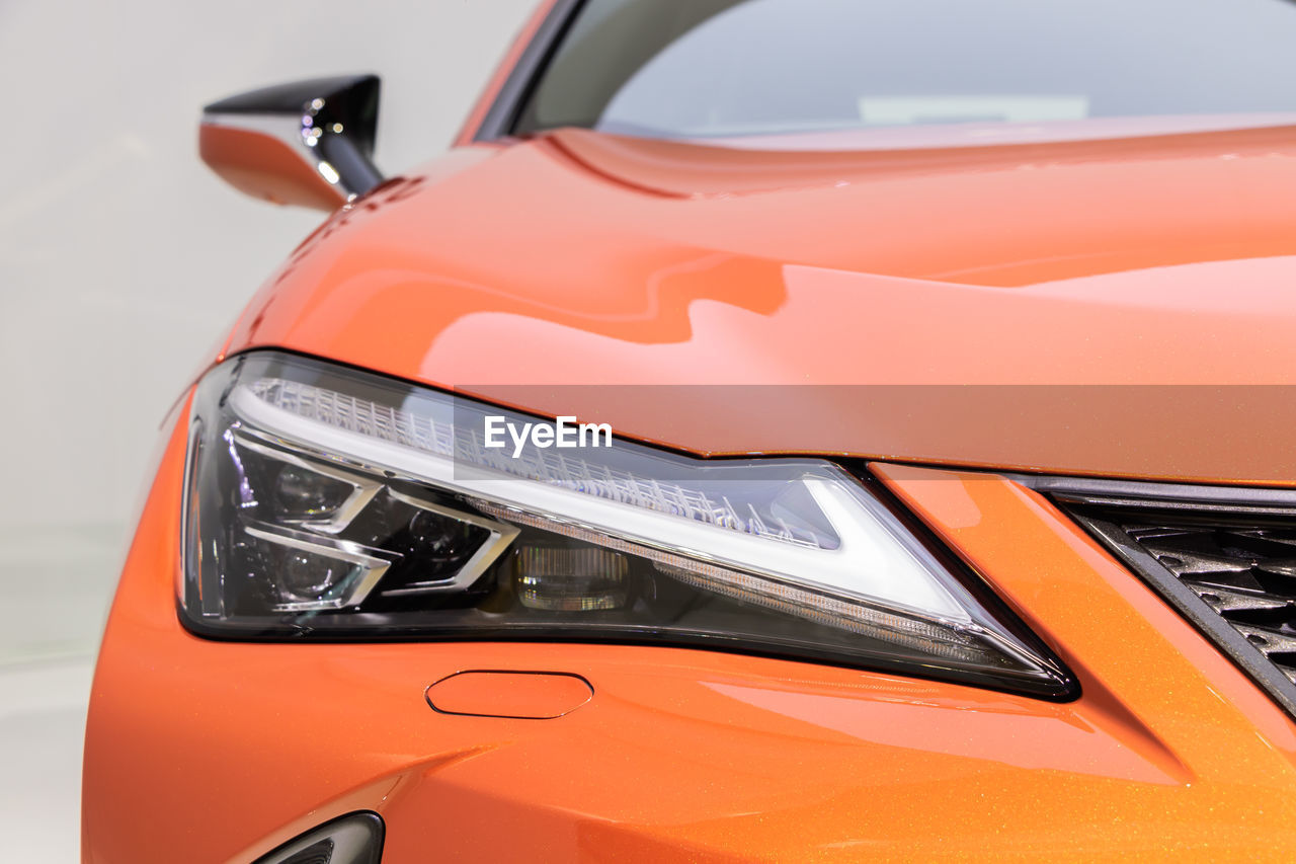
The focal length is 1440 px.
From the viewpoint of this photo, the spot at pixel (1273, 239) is 0.932 metres away.
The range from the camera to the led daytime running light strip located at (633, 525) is 0.889 metres.
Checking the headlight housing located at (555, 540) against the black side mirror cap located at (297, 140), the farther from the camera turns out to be the black side mirror cap.
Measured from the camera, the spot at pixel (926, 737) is 0.797 metres away.
